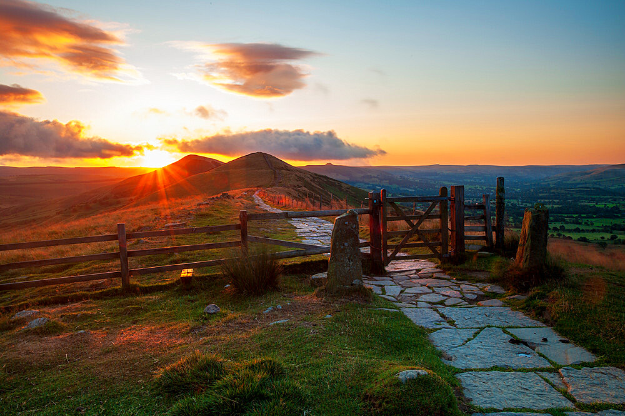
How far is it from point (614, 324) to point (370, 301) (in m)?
3.53

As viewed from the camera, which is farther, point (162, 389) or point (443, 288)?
point (443, 288)

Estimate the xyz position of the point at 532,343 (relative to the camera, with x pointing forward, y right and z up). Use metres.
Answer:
(4.66, 3.09, -1.91)

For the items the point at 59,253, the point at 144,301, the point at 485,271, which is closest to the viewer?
the point at 144,301

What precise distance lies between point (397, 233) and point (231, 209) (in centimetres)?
1492

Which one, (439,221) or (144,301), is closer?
(144,301)

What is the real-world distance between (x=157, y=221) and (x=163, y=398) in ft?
48.5

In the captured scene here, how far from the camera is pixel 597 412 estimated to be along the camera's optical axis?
10.3 ft

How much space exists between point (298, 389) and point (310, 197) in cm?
5478

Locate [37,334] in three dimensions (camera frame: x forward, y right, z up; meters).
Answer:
(5.34, -4.43, -2.04)

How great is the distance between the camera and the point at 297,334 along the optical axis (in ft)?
15.3

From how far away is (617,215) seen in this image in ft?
159

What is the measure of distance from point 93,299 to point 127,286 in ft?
2.22

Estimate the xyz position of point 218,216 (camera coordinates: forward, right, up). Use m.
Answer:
(18.17, -5.15, -0.48)

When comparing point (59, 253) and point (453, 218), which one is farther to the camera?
point (59, 253)

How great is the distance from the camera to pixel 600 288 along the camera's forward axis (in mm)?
6012

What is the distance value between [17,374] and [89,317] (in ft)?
6.77

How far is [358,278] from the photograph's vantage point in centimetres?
646

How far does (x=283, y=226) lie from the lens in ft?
55.7

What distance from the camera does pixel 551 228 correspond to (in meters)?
37.7

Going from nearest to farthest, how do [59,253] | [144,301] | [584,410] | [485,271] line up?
[584,410], [144,301], [485,271], [59,253]

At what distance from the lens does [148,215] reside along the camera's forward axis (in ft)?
70.8

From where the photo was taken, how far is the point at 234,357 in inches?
162
